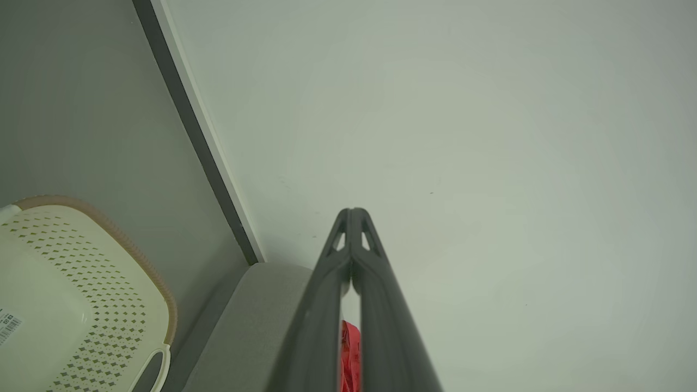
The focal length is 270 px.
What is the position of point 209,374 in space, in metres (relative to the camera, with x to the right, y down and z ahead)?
(-0.286, 0.341, 0.524)

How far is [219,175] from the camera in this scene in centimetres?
67.2

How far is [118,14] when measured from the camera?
1.561ft

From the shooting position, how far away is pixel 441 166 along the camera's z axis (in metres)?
0.580

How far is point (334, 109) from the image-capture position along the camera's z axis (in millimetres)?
571

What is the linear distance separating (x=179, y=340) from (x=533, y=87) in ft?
2.981

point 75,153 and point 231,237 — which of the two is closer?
point 75,153

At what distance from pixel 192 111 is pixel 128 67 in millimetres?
137

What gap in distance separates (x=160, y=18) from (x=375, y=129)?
1.576 ft

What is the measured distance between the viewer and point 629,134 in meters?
0.447

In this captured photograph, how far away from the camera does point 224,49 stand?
20.28 inches

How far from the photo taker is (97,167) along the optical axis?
45.1cm

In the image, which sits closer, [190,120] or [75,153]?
[75,153]

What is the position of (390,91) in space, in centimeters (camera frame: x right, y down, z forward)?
(8.4, -24.3, 54.4)

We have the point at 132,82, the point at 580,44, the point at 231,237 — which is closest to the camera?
the point at 580,44

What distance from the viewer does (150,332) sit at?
410 mm

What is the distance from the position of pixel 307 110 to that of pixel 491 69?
0.364 metres

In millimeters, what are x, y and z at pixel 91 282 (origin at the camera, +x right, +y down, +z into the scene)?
(-373, 108, 362)

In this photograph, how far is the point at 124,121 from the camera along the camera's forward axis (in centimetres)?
50.2

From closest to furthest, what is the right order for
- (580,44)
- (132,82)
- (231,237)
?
(580,44) → (132,82) → (231,237)

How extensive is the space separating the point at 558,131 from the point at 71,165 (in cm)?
84.5

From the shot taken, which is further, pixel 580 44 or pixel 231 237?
pixel 231 237

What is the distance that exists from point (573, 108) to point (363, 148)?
1.310 ft
